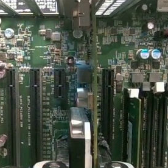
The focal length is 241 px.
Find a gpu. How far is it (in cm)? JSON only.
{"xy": [80, 155], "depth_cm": 12.8}
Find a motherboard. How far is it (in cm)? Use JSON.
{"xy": [39, 45], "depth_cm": 20.6}
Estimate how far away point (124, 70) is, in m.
0.208
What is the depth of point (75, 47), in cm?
20.6
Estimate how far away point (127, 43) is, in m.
0.206
